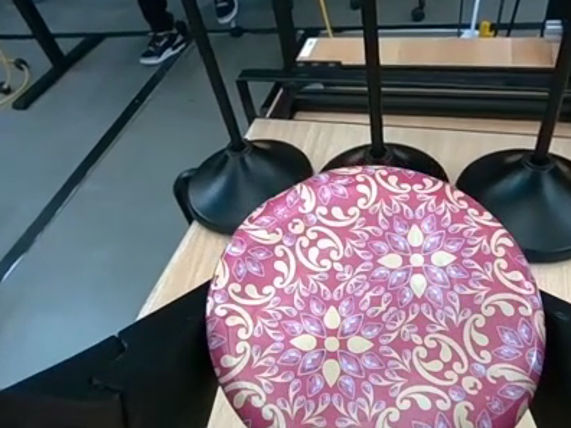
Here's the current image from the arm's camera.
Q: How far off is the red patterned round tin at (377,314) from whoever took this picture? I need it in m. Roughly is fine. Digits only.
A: 0.08
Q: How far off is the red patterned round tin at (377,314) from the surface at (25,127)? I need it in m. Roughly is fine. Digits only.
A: 2.64
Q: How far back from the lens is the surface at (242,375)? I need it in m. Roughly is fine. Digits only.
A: 0.08
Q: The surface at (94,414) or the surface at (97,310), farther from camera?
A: surface at (97,310)
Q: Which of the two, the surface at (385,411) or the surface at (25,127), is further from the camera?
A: surface at (25,127)
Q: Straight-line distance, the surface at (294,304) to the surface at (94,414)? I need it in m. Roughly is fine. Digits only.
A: 0.04
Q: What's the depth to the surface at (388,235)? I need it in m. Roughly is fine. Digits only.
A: 0.09
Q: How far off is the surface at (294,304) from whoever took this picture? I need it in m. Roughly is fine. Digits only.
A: 0.09
